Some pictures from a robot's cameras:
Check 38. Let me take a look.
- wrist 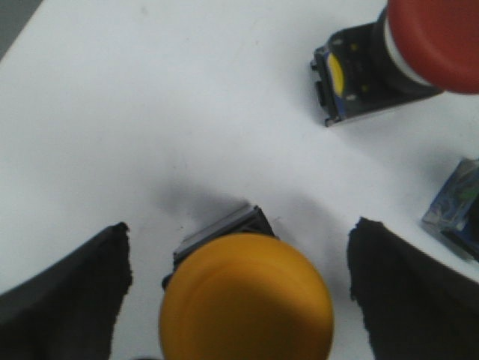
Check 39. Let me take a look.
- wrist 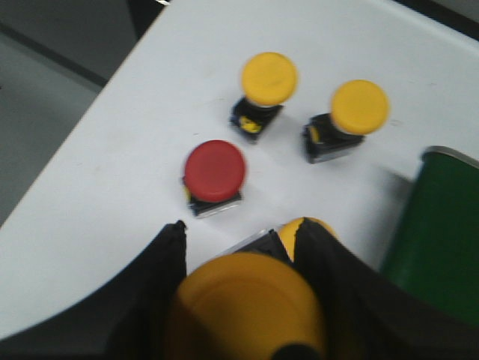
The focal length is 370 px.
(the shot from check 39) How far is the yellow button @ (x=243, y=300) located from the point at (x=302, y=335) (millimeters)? 16 mm
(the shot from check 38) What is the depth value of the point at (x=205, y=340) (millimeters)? 76 mm
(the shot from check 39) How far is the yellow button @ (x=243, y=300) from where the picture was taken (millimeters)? 90 mm
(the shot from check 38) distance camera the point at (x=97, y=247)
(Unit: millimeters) 94 mm
